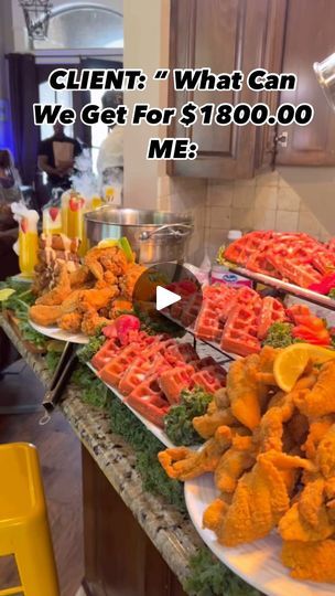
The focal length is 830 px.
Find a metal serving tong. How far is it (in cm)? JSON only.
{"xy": [60, 379], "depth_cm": 218.3}
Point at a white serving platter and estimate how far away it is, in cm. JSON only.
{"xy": [143, 421], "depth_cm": 180.6}
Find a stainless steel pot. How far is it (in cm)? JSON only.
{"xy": [142, 232], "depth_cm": 259.6}
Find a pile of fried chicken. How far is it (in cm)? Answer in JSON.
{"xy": [87, 291], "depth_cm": 229.0}
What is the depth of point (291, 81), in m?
3.388
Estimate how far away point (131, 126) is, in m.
3.083
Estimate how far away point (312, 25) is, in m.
3.276
